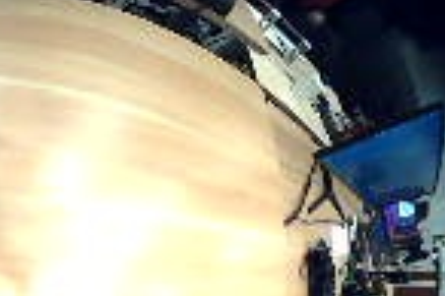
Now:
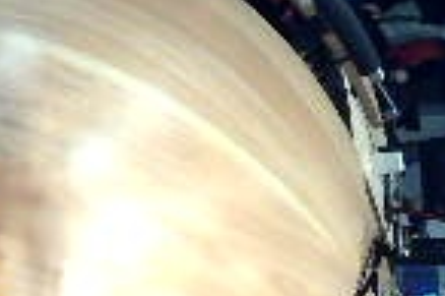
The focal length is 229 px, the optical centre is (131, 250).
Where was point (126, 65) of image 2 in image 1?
[9, 73]
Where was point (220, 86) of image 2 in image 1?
[69, 65]
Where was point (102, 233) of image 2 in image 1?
[3, 144]
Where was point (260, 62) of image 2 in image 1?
[107, 41]
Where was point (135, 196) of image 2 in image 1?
[18, 126]
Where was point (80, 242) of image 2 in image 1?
out of view
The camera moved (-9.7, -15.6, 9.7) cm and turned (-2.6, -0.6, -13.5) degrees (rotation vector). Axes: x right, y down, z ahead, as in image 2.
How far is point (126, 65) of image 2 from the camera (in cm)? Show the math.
Same point in image 1: (9, 73)
Lens distortion: too large to triangulate
Depth by eye ≈ 12.8 cm
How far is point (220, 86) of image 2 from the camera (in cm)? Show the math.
Same point in image 1: (69, 65)
Lens distortion: too large to triangulate
Depth by eye ≈ 16.2 cm
